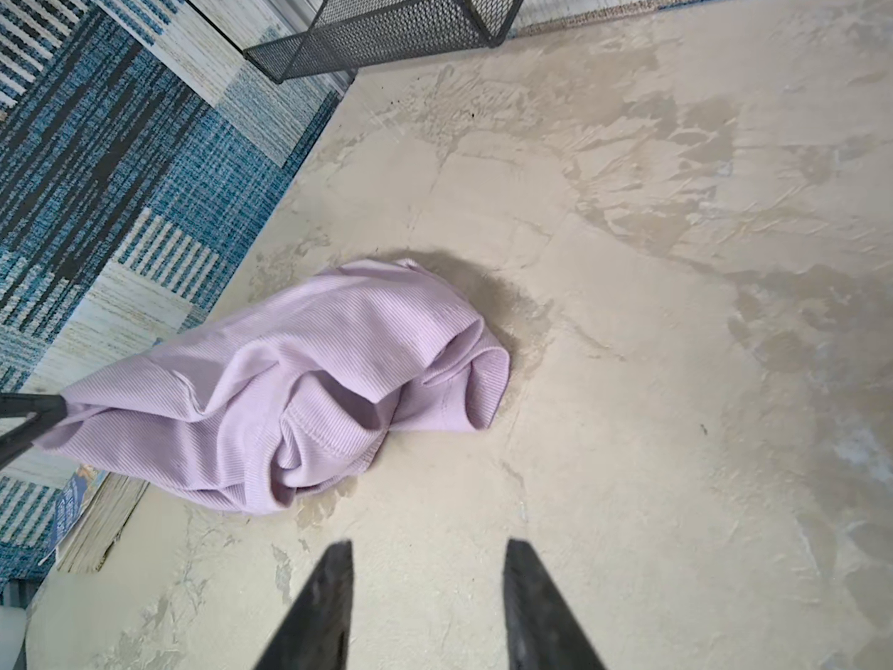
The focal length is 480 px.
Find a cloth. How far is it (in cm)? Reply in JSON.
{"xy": [257, 410], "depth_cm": 29.9}
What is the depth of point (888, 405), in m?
0.181
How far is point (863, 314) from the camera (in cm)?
19.9
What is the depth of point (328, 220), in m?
0.500
